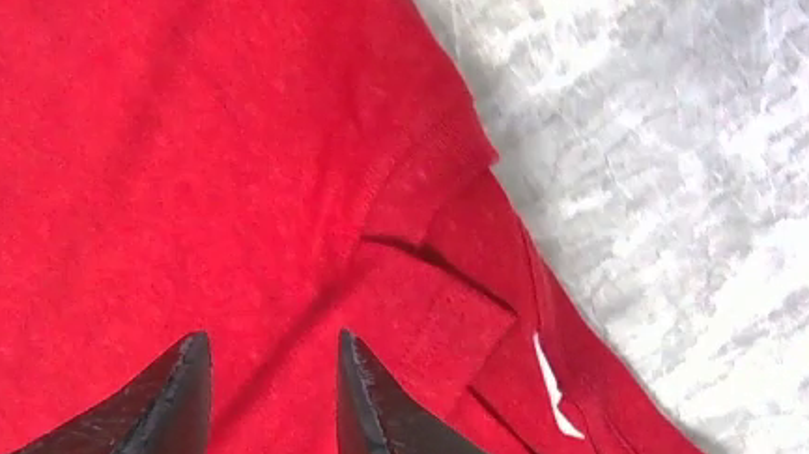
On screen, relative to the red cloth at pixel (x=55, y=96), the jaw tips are lower.
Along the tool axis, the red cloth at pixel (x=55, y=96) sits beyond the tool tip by 4.8 in.
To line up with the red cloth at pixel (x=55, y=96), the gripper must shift left.
